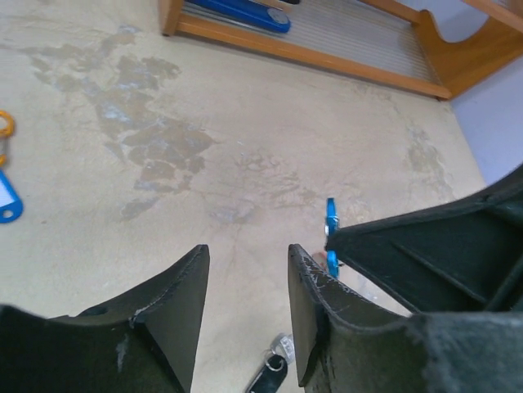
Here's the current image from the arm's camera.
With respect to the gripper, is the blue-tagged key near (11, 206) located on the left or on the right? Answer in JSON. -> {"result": "left"}
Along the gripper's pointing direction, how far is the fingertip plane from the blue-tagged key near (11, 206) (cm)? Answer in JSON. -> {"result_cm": 6.4}
